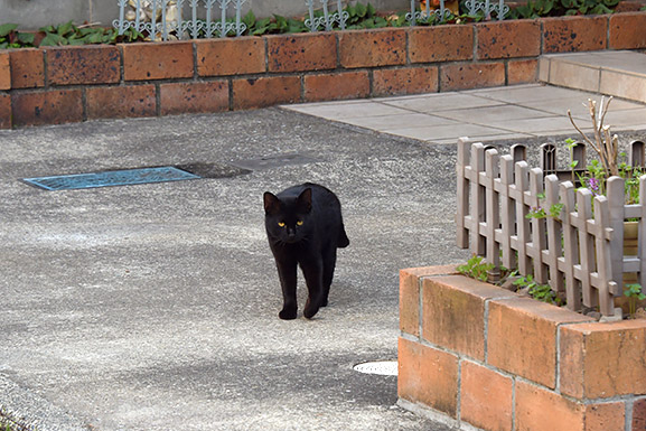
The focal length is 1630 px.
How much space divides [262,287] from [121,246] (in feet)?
3.26

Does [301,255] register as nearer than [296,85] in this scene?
Yes

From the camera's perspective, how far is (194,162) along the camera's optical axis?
9.56m

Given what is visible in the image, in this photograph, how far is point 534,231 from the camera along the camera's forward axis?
15.1 ft

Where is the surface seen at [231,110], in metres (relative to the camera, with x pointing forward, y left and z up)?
(11.45, 0.65, 0.74)

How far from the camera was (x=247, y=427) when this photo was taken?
4733mm

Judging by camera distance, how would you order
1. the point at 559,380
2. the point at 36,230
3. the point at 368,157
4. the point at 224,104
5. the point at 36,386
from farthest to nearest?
the point at 224,104 → the point at 368,157 → the point at 36,230 → the point at 36,386 → the point at 559,380

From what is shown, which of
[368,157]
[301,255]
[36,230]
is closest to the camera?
[301,255]

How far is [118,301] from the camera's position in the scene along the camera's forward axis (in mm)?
6406

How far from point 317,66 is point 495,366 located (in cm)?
723

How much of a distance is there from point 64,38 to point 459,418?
7345 mm

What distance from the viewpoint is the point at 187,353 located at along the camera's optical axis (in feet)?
18.4

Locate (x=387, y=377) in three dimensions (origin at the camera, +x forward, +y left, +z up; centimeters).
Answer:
(529, -21, -53)

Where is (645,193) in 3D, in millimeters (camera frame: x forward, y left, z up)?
(4364, -869, 60)

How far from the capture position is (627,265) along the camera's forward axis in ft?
14.3

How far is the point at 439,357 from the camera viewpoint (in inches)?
191

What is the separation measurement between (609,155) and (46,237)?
3.51 m

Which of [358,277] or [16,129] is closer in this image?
[358,277]

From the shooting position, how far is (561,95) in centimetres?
1168

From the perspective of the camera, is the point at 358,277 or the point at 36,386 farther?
the point at 358,277

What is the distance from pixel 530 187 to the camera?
15.3ft

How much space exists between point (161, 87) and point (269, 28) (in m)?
1.03

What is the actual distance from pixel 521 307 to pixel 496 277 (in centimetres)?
33
